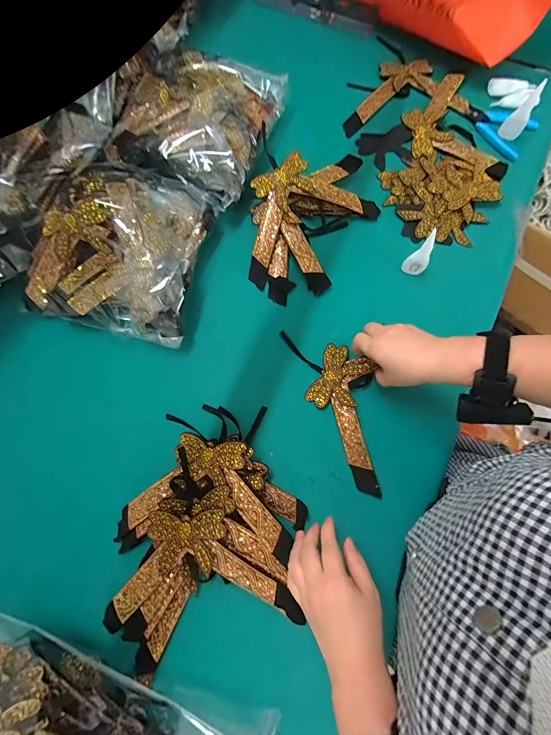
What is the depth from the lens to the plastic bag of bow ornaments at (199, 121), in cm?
53.1
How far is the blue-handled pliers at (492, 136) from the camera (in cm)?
57.4
